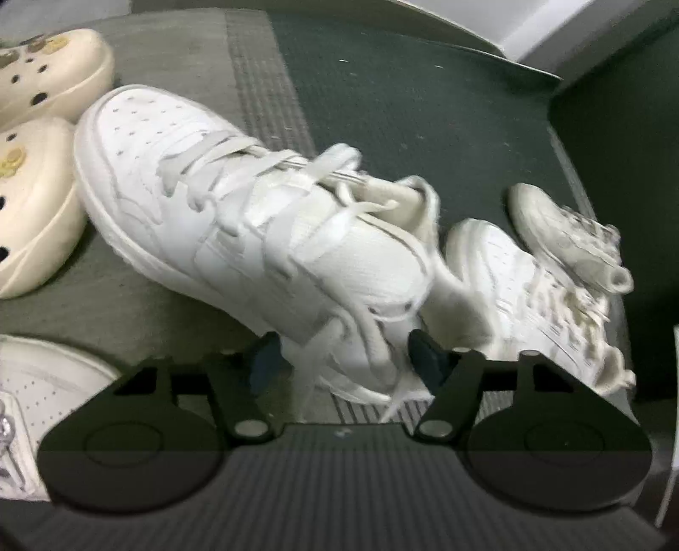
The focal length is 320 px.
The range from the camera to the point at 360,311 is 12.1cm.
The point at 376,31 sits 38.3cm from the camera.
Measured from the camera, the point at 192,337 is 18.2cm away.
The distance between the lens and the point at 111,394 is 5.6cm.
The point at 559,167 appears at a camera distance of 52.8cm.
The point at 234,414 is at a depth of 6.0cm.
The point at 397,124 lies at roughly 32.7cm from the camera.
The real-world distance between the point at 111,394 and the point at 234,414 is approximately 3.3cm.
